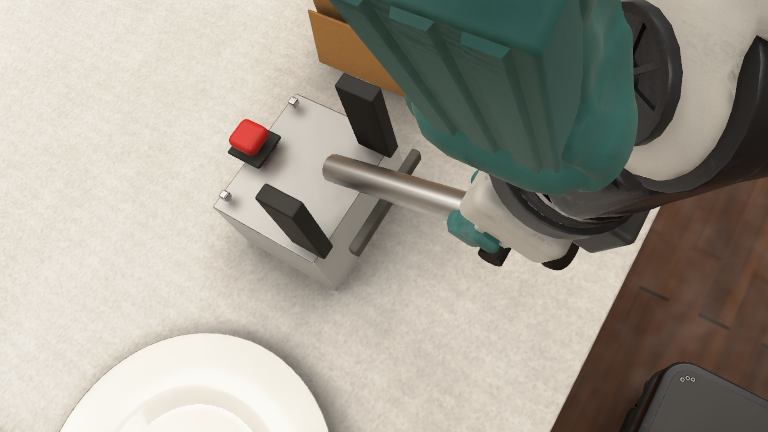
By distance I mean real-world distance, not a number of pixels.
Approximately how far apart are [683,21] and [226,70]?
2.003 ft

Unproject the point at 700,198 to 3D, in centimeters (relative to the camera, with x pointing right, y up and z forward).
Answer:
(68.4, 3.8, 129.1)

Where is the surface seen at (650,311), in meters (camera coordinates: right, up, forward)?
(0.542, -0.194, 1.215)

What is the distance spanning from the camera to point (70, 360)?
0.568 m

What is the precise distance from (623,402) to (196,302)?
914 millimetres

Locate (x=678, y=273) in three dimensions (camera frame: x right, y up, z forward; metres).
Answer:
(0.609, -0.119, 1.236)

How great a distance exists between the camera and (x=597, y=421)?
1151mm

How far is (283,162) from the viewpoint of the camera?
0.520 m

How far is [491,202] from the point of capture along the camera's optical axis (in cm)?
25.0

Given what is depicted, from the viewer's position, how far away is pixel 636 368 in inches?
46.32

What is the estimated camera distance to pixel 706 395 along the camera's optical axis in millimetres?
915

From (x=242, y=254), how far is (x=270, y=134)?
0.129 m

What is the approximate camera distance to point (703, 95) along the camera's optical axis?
13.3cm

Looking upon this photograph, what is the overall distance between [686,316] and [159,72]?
107.0 centimetres

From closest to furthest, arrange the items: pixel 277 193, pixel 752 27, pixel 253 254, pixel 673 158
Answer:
pixel 752 27 < pixel 673 158 < pixel 277 193 < pixel 253 254

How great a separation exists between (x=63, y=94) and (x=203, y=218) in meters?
0.266

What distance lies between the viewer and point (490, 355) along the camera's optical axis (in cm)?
50.3

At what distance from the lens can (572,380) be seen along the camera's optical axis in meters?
0.484

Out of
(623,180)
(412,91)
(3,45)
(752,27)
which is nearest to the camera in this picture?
(412,91)

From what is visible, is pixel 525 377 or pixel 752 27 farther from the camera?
pixel 525 377

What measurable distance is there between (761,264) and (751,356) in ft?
0.634

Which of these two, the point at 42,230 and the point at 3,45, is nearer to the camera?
the point at 42,230

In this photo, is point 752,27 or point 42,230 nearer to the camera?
point 752,27
